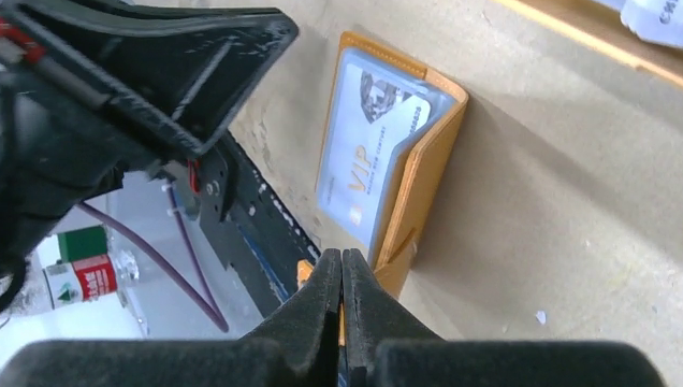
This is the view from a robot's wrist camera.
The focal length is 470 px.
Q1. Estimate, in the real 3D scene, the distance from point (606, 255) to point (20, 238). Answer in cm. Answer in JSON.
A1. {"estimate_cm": 26.3}

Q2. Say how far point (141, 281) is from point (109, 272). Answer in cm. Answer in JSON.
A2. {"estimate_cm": 5.3}

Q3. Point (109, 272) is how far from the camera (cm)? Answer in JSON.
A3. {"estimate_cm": 73.3}

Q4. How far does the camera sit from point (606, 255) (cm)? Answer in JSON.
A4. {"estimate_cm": 16.6}

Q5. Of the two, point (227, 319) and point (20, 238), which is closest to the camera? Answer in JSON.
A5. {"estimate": "point (20, 238)"}

